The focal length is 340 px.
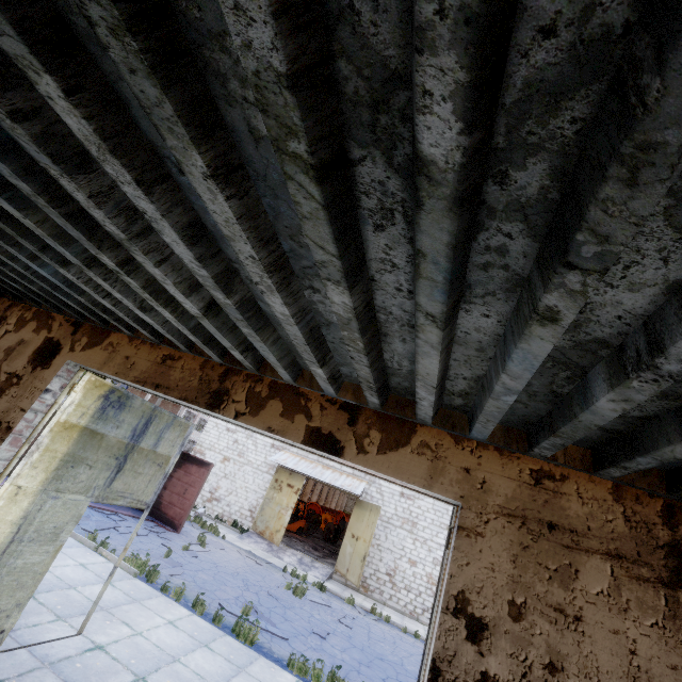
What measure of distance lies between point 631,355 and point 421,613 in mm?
21192

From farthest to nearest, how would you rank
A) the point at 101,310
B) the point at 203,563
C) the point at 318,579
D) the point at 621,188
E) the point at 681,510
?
the point at 318,579, the point at 203,563, the point at 101,310, the point at 681,510, the point at 621,188

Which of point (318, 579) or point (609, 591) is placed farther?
point (318, 579)

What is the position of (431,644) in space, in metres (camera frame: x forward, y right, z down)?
(2.89, 0.76, 2.57)

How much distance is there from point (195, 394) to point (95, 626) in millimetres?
6017

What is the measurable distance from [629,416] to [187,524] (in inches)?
788

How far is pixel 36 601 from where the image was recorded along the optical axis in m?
6.53

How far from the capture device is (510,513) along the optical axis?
3045mm

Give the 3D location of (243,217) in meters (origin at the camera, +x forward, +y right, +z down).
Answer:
(1.71, -0.49, -0.62)

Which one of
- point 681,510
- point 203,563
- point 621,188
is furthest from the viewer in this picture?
point 203,563

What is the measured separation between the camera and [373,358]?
106 inches

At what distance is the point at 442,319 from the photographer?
5.87 feet

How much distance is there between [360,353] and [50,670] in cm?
704

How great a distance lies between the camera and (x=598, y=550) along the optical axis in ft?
9.21

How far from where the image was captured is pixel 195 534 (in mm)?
16188

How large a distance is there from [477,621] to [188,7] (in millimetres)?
4026

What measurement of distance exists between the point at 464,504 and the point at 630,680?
58.3 inches

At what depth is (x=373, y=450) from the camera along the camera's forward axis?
354 centimetres

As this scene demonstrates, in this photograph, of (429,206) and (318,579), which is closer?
(429,206)

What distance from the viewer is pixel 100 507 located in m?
13.7

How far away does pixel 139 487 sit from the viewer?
643 cm

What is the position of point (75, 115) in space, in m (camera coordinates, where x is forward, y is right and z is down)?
(1.46, -1.13, -0.96)

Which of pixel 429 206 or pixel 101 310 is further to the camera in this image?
pixel 101 310
